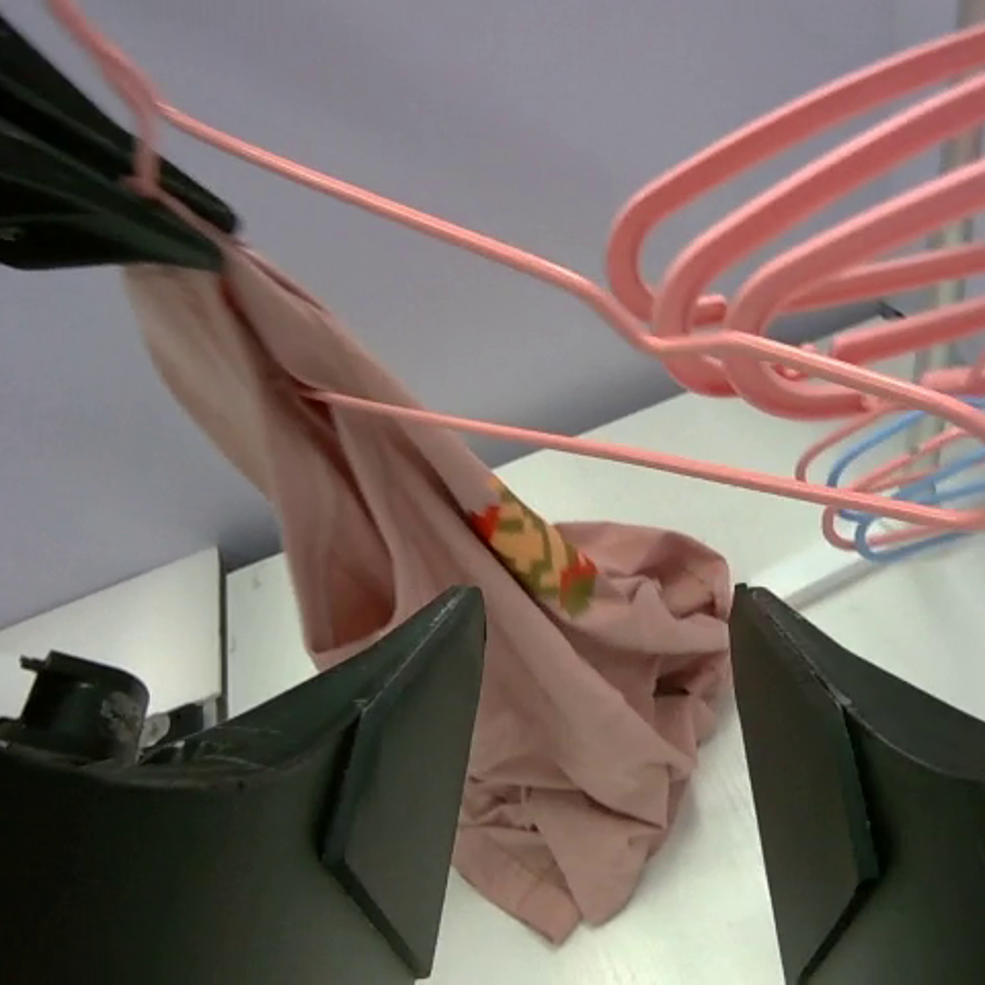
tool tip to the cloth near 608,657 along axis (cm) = 13.9
